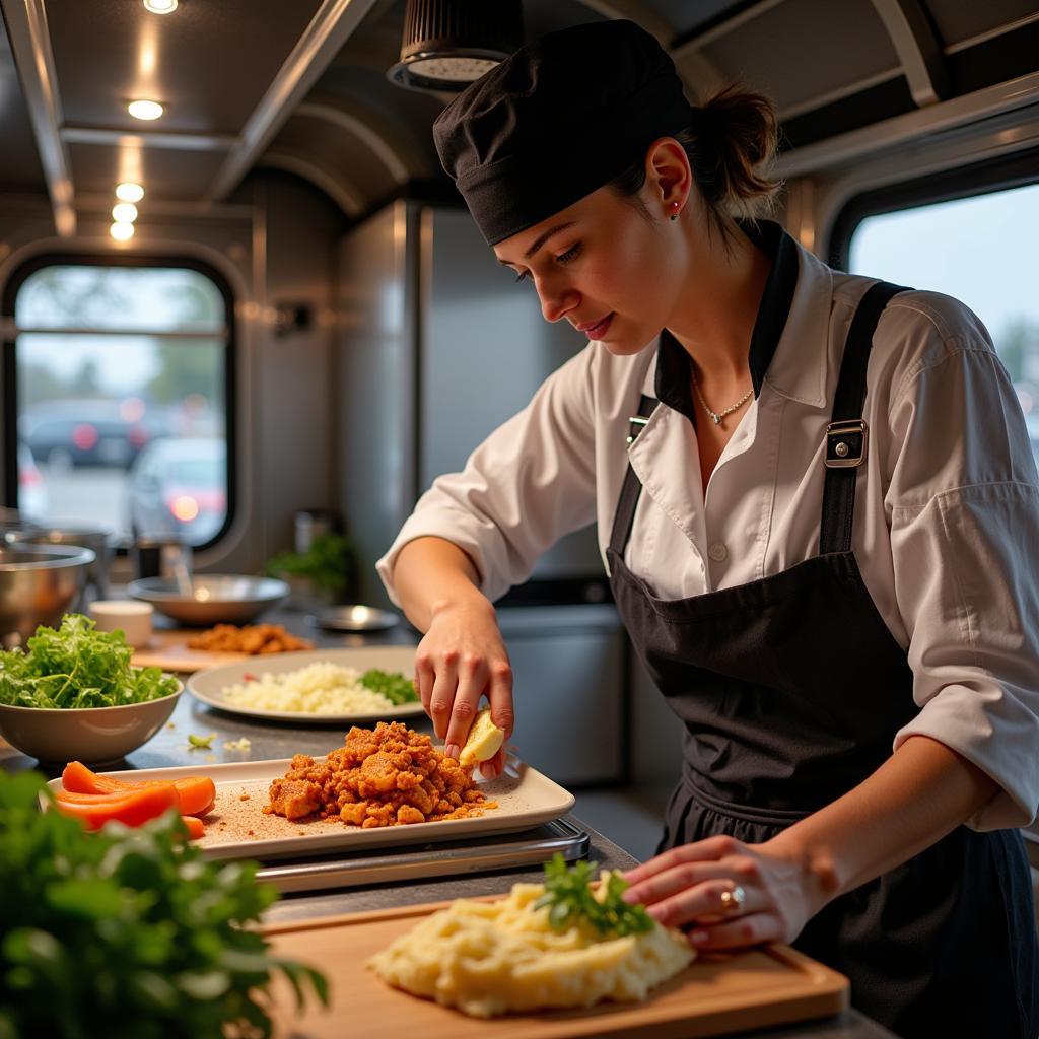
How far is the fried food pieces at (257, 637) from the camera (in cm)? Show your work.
Edge pixels: (187, 647), (310, 643)
Physical span ≈ 29.2 cm
Span in pixels = √((310 - 187)² + (647 - 643)²) = 123 px
Focal length ≈ 1200 px
Distance = focal length · physical span / span in pixels = 1200 · 29.2 / 123 = 284.9 cm
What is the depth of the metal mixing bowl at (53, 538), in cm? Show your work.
Edge pixels: (6, 529), (107, 593)
Physical span ≈ 31.5 cm
Span in pixels = √((107 - 6)² + (593 - 529)²) = 120 px
Distance = focal length · physical span / span in pixels = 1200 · 31.5 / 120 = 315.0 cm
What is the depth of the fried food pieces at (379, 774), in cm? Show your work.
Edge pixels: (266, 805), (477, 785)
Physical span ≈ 27.3 cm
Span in pixels = √((477 - 266)² + (805 - 785)²) = 212 px
Distance = focal length · physical span / span in pixels = 1200 · 27.3 / 212 = 154.5 cm
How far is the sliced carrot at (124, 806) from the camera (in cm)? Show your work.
Edge pixels: (59, 809), (178, 801)
Physical span ≈ 14.1 cm
Span in pixels = √((178 - 59)² + (809 - 801)²) = 119 px
Distance = focal length · physical span / span in pixels = 1200 · 14.1 / 119 = 142.2 cm
